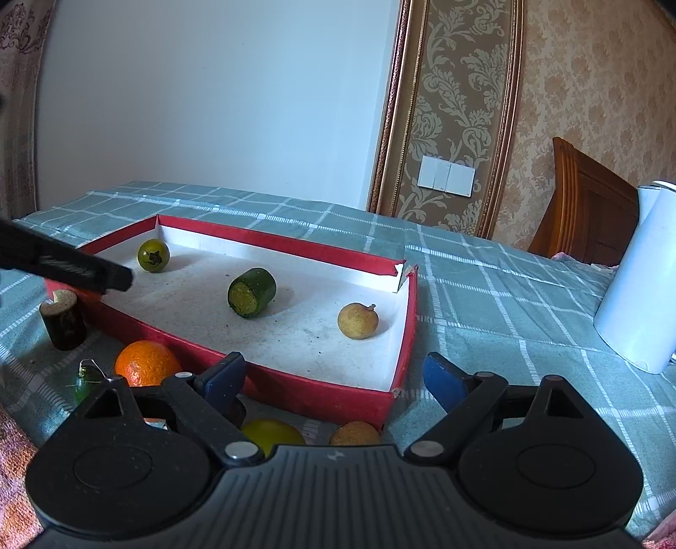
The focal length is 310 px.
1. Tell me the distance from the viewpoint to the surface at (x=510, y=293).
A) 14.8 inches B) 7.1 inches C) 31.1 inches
A
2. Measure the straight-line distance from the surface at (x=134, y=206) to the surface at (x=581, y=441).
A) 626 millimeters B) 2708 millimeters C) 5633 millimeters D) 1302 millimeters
A
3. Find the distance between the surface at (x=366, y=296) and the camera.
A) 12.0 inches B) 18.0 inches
A
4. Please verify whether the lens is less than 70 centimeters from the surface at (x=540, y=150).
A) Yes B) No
B
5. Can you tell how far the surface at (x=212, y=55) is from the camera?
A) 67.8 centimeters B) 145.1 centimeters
A
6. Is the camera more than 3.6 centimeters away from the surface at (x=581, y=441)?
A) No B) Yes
B
